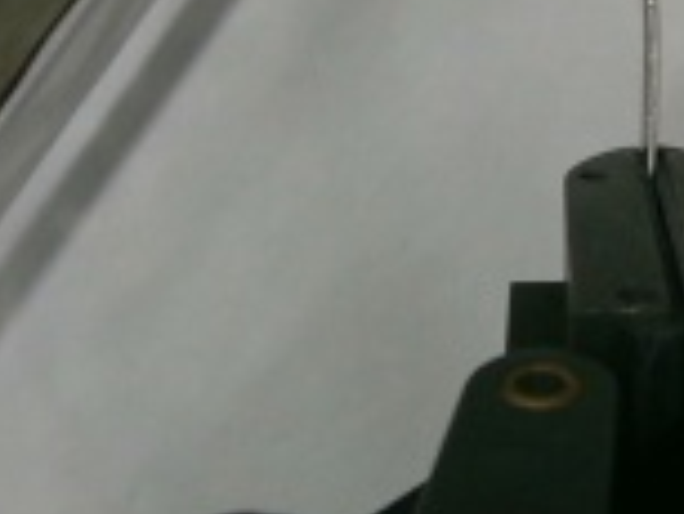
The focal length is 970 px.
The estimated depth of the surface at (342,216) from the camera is 0.165 m.
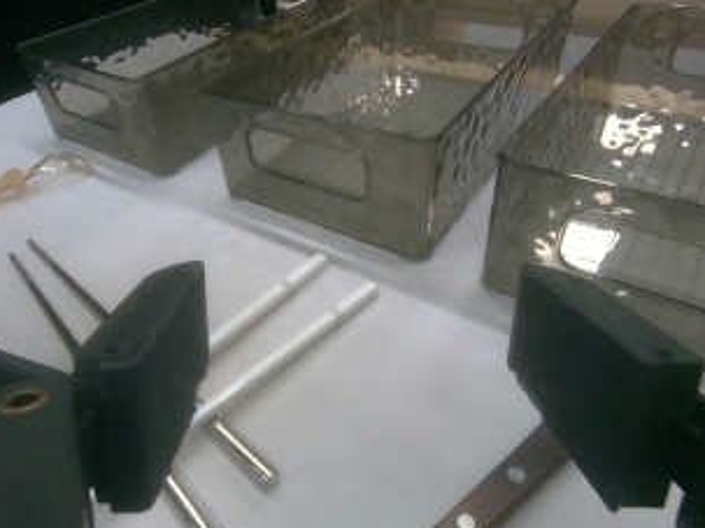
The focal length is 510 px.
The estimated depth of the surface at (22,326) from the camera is 0.259 m.
